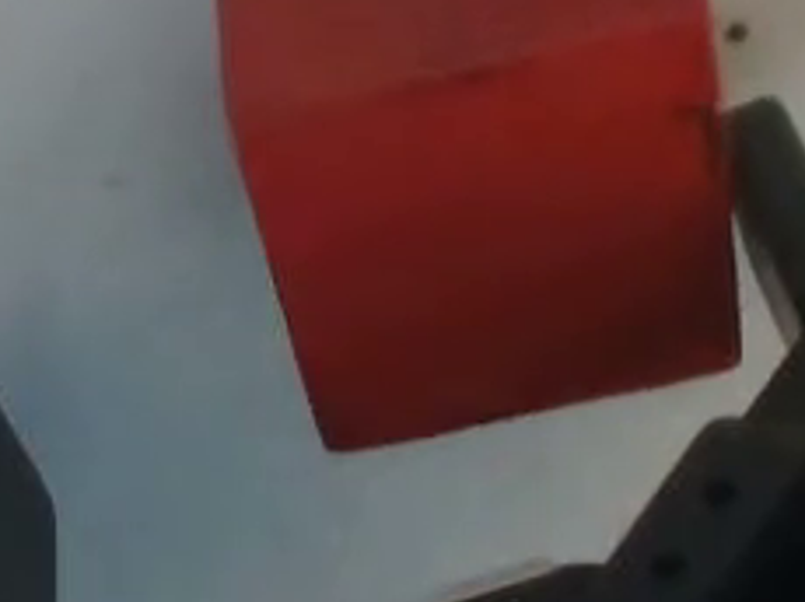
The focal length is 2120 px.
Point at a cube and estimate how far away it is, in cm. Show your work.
Position in the image: (474, 92)
Opposite edges: (240, 163), (715, 57)
Size in pixels = sqrt((715 - 240)**2 + (163 - 57)**2) = 487 px
True size ~ 4.4 cm
Distance from the camera = focal length * true size / size in pixels = 2120 * 4.4 / 487 = 19.2 cm
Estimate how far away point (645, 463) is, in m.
0.315
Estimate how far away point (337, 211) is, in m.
0.208
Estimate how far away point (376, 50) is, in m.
0.205
